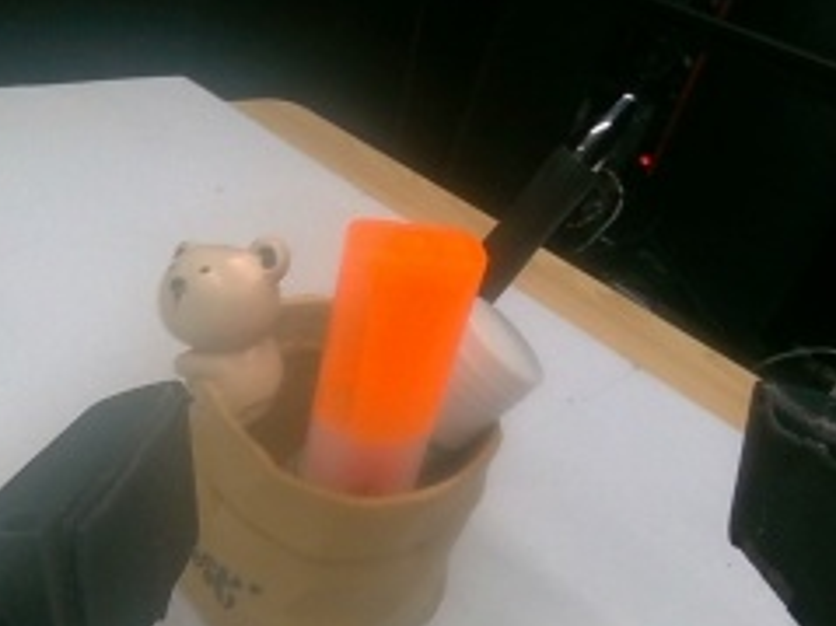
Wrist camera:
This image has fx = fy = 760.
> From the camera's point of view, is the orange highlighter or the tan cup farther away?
The tan cup.
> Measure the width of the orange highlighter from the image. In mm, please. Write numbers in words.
Twenty-three millimetres.
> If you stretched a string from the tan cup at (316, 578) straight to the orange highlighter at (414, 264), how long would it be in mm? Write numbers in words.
Seventy-eight millimetres.
